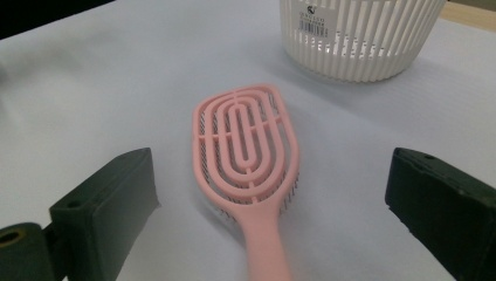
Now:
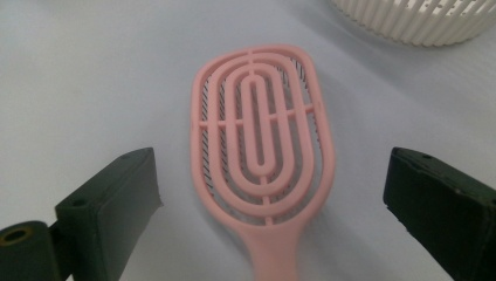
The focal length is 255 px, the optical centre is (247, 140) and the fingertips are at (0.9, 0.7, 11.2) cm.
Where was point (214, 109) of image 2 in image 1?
[209, 127]
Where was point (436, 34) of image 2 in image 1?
[368, 73]
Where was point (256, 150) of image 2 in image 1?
[242, 150]
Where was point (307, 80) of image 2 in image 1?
[276, 104]
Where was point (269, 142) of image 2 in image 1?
[251, 144]
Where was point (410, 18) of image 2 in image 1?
[346, 63]
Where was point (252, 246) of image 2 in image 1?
[243, 220]
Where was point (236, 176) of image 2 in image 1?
[228, 170]
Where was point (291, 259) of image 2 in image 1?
[274, 226]
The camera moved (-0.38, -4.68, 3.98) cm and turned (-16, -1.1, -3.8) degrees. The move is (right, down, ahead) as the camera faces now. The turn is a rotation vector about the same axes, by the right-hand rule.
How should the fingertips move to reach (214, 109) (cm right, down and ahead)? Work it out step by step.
In image 1: (209, 127)
Lens distortion: small
With the camera's turn undone = (209, 127) rotated by (16, 1.1, 3.8) degrees = (215, 50)
Shift in y = 50 - 109 = -59 px
Pixels from centre = 50 - 140 = -90 px
Depth = (focal length * move down - pixels from centre * move ahead) / shift = (255 * (-4.68) - (-90) * 3.98) / (-59) = (-1193.4 - (-358.2)) / (-59) = -835.2 / (-59) = 14.2 cm
Right of the camera = (x - centre x) * depth / focal length = (214 - 247) * 14.2 / 255 = -1.8 cm
Down from the camera = (y - centre y) * depth / focal length = (109 - 140) * 14.2 / 255 = -1.7 cm
From the fingertips = (right, down, depth) - fingertips = (-1.8, -1.7, 14.2) - (0.9, 0.7, 11.2) = (-2.7, -2.4, 3.0) cm
Between the fingers? no
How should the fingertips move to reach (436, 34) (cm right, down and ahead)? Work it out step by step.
In image 1: (368, 73)
Lens distortion: small
With the camera's turn undone = (368, 73) rotated by (16, 1.1, 3.8) degrees = (396, -3)
Shift in x = 396 - 436 = -40 px
Pixels from centre = 396 - 247 = 149 px
Depth = (focal length * move right - pixels from centre * move ahead) / shift = (255 * (-0.38) - 149 * 3.98) / (-40) = (-96.9 - 593.02) / (-40) = -689.92 / (-40) = 17.2 cm
Right of the camera: about 12.9 cm
Down from the camera: about -7.2 cm
From the fingertips = (right, down, depth) - fingertips = (12.9, -7.2, 17.2) - (0.9, 0.7, 11.2) = (12.0, -7.9, 6.0) cm
Between the fingers? no
